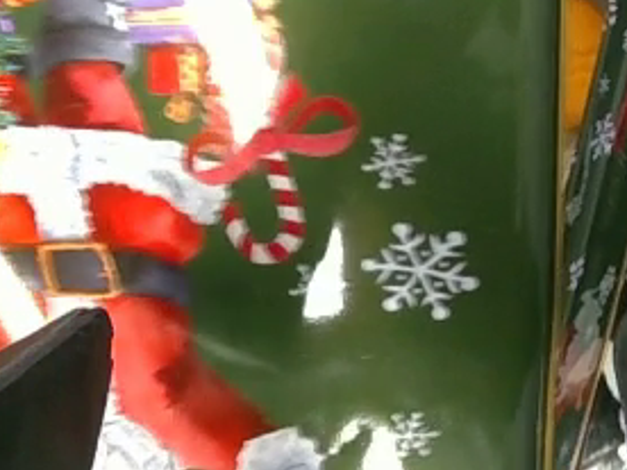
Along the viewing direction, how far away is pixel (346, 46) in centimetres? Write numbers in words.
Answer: Thirteen centimetres
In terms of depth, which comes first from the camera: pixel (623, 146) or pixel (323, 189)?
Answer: Pixel (323, 189)
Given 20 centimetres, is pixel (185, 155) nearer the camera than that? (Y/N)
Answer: Y
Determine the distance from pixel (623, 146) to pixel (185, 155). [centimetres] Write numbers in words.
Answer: Thirteen centimetres
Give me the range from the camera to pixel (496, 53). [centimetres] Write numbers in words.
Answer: Twelve centimetres
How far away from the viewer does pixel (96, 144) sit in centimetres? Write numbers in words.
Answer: Fifteen centimetres
